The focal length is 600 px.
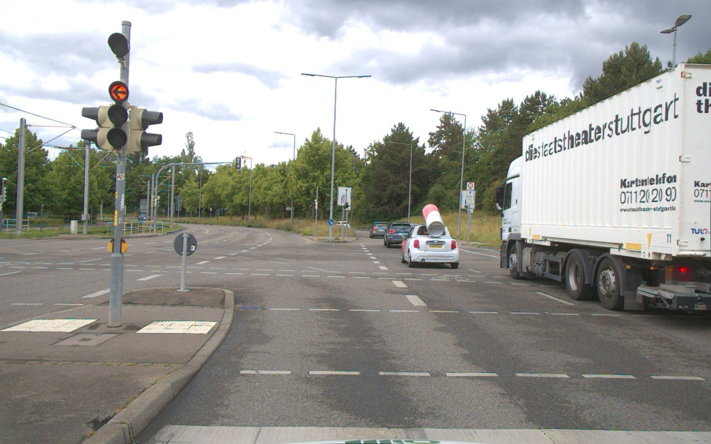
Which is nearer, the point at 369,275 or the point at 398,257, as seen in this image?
the point at 369,275

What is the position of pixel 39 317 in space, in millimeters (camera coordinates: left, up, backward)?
(4747, -1391, -8810)

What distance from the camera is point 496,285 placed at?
14624 mm

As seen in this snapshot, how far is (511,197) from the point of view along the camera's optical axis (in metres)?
17.3

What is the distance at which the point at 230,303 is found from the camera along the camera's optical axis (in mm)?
10354

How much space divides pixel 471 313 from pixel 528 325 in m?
1.09

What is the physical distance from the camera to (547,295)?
12569 millimetres

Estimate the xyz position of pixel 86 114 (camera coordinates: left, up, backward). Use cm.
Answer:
(361, 130, -787)

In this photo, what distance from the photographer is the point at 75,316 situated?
873 centimetres

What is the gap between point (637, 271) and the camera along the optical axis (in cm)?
997

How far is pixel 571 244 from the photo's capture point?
47.9 ft

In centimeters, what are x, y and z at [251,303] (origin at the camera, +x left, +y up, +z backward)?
(197, -146, -1077)

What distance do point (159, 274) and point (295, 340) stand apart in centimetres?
930

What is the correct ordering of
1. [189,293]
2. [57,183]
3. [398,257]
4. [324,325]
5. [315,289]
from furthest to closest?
1. [57,183]
2. [398,257]
3. [315,289]
4. [189,293]
5. [324,325]

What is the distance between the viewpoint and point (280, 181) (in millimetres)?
78236

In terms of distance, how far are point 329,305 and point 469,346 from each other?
3.88 meters

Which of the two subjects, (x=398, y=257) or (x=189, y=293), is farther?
(x=398, y=257)

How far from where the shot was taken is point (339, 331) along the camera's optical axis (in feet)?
26.8

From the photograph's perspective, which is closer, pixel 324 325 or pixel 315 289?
pixel 324 325

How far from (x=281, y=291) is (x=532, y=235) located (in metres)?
6.62

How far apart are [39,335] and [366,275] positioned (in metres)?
10.1

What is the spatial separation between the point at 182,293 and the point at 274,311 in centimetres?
202

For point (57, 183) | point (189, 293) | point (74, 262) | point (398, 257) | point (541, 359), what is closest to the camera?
point (541, 359)
